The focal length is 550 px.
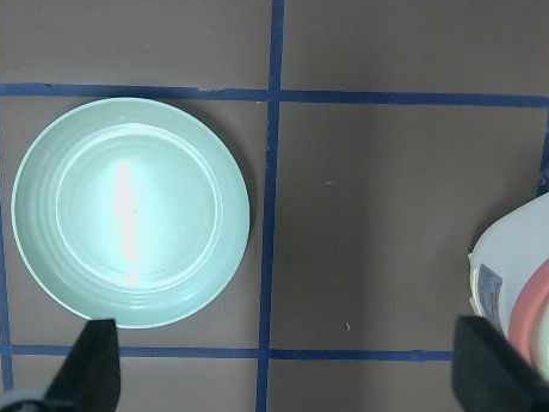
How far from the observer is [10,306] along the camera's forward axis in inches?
19.15

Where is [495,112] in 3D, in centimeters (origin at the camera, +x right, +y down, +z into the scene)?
(19.2, -8.1, 49.4)

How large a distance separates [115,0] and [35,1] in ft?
0.219

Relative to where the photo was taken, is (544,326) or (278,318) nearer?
(544,326)

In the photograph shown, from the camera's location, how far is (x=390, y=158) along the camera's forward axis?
49.3 cm

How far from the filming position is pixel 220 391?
0.513 metres

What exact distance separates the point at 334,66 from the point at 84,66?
21.3cm

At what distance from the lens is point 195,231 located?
1.592 feet

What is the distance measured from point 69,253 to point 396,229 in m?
0.291

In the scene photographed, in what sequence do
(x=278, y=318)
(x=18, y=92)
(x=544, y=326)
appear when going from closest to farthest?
(x=544, y=326), (x=18, y=92), (x=278, y=318)

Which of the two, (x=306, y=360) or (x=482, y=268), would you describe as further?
(x=306, y=360)

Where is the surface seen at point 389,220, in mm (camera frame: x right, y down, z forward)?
(102, 13, 501)

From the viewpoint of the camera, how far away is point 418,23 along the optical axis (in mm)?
477

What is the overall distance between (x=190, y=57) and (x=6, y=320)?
0.287 meters

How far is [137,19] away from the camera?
0.457 meters

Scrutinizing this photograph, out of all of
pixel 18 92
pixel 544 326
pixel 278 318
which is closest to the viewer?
pixel 544 326

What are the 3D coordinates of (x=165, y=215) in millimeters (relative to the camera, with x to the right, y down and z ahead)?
(-96, 8, 481)

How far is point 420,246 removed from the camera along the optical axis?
1.662ft

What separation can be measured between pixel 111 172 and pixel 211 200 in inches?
3.54

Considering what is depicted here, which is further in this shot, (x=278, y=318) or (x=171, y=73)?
(x=278, y=318)

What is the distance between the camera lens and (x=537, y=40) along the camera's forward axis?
0.487 meters

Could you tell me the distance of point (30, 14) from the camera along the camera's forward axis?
450 millimetres

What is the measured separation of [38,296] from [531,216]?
0.431 meters
